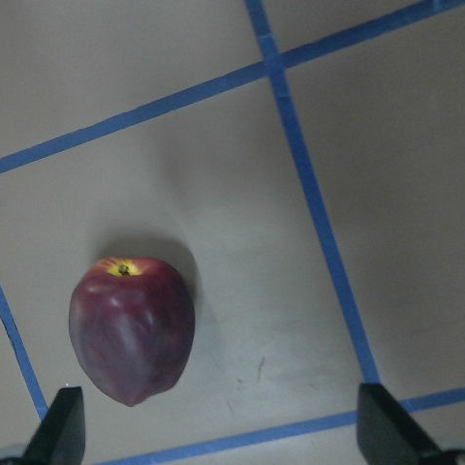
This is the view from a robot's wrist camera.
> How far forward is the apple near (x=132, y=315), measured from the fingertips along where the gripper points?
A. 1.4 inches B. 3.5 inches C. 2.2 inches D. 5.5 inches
B
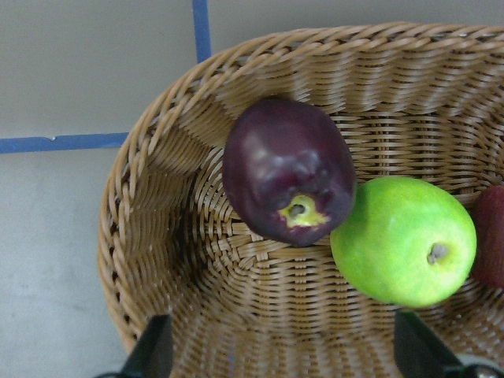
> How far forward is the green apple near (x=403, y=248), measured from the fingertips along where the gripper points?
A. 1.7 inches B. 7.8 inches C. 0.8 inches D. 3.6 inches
A
